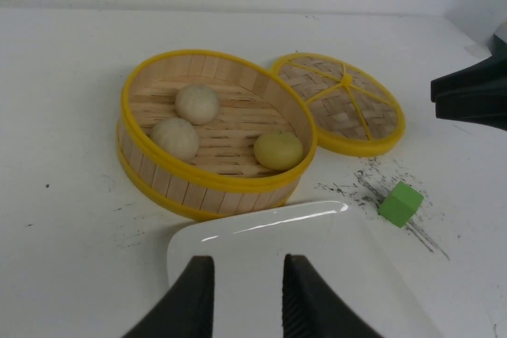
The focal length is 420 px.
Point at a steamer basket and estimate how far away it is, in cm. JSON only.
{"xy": [221, 186], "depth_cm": 41.0}
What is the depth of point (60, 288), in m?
0.36
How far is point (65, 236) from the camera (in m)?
0.39
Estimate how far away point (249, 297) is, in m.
0.40
